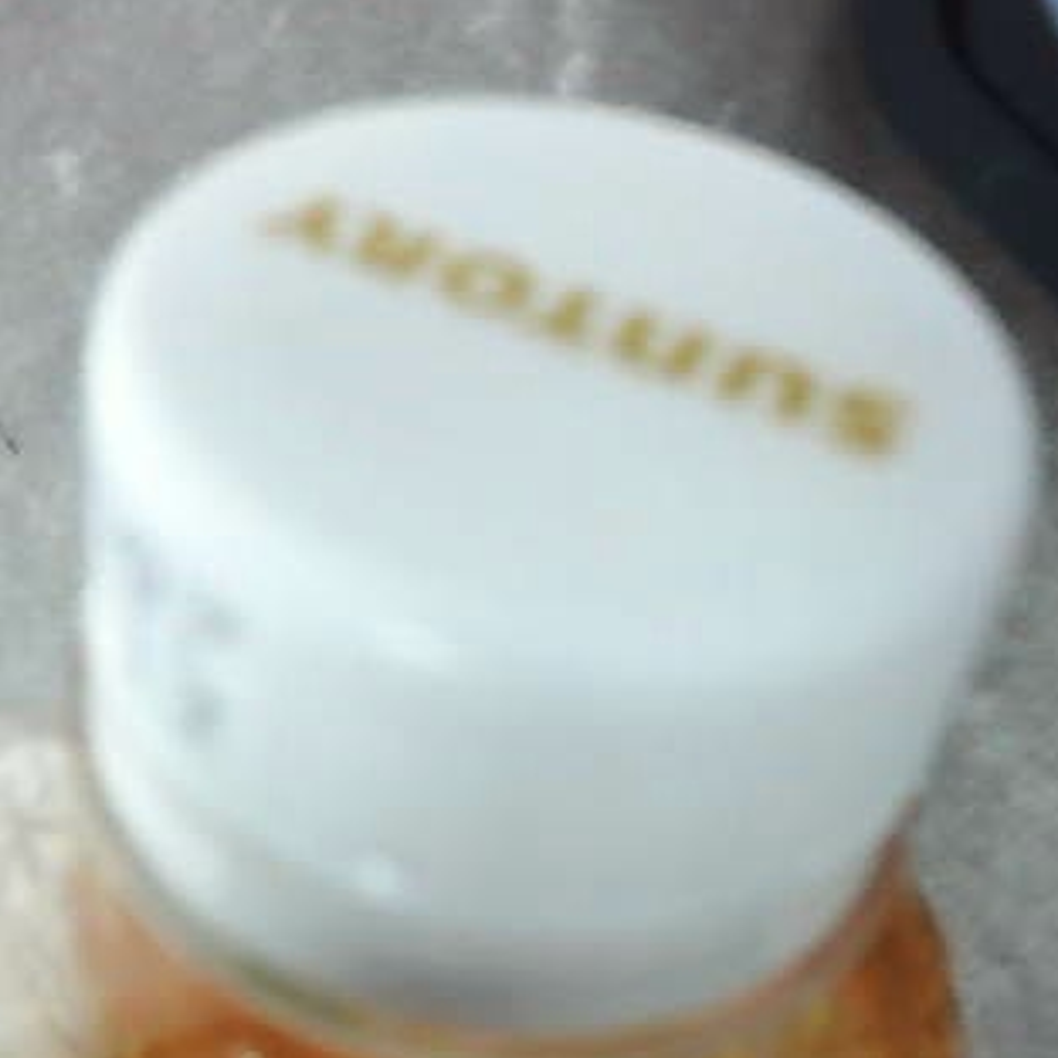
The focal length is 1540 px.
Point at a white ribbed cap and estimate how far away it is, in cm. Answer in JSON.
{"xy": [561, 462], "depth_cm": 18.3}
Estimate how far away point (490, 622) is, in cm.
19.2
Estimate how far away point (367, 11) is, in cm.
29.4
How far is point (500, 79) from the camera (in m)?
0.27
